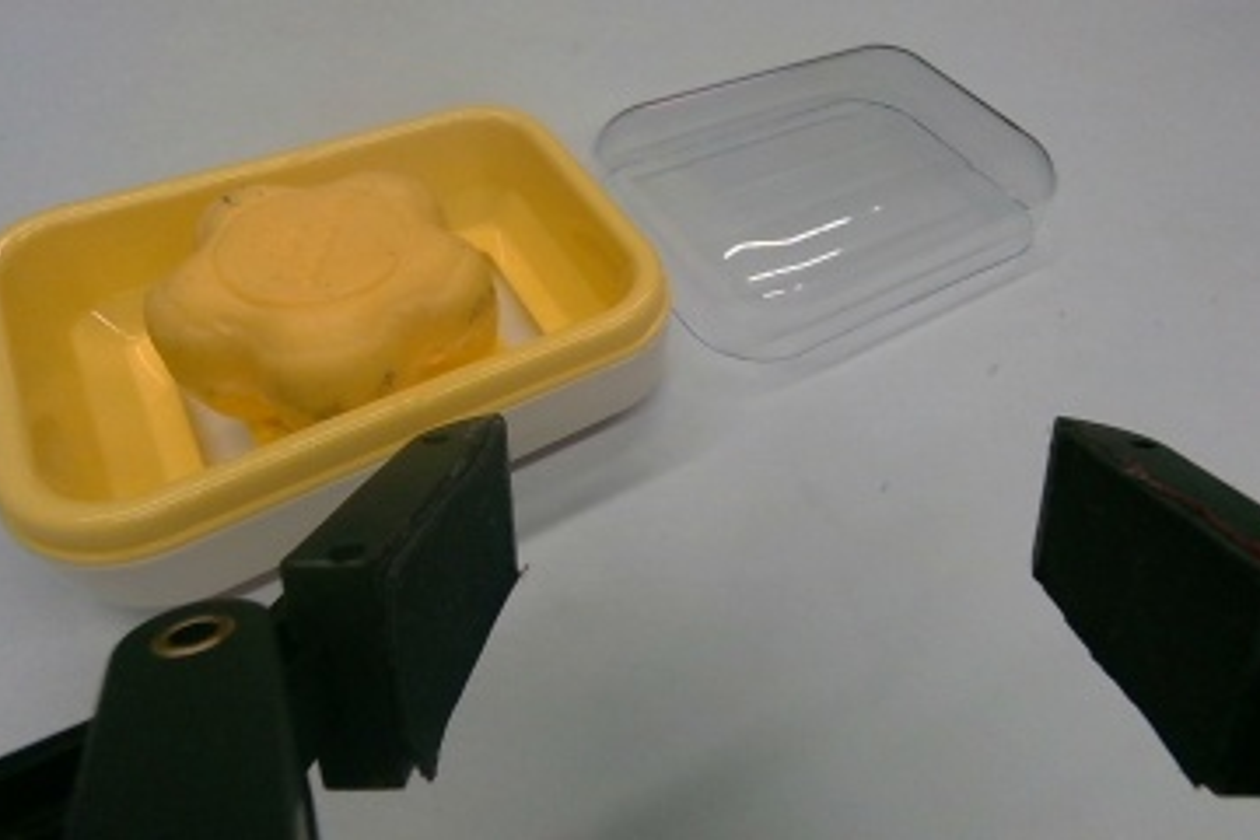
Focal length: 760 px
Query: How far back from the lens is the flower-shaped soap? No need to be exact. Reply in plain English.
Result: The camera is 14 centimeters from the flower-shaped soap.
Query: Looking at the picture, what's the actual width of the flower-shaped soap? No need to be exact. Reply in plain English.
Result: Close to 6 centimeters.
